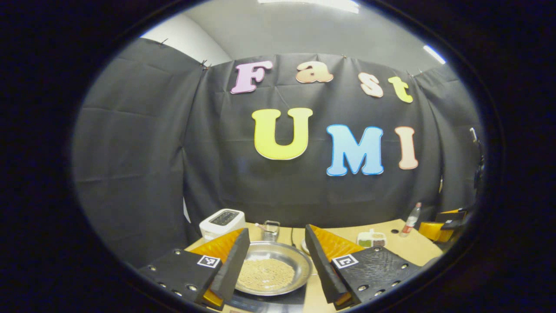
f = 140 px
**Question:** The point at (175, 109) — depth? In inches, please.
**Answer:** about 29.1 inches

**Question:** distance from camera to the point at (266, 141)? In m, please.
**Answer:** about 0.807 metres

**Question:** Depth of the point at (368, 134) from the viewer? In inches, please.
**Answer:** about 28.1 inches

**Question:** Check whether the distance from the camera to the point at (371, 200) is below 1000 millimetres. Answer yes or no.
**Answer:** yes

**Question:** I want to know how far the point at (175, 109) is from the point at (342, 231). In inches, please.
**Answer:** about 57.4 inches

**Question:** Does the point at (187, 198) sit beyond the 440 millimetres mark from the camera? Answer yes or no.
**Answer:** yes

